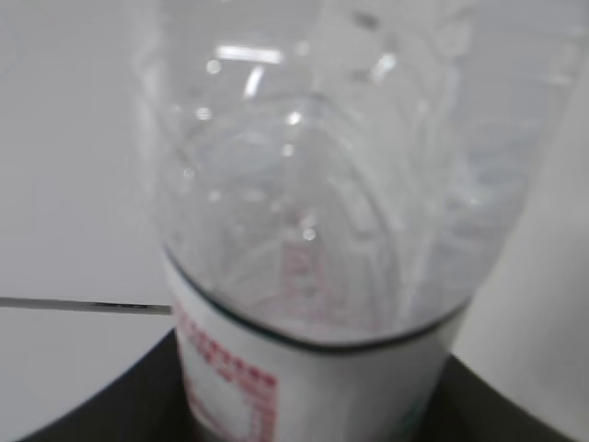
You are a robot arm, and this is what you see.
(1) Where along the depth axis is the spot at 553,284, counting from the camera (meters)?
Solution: 0.239
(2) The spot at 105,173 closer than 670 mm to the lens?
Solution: yes
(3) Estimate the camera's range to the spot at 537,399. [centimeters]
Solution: 23.9
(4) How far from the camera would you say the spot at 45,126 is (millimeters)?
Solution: 359
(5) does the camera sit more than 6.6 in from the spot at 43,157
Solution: yes
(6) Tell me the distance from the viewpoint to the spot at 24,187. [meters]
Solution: 0.363
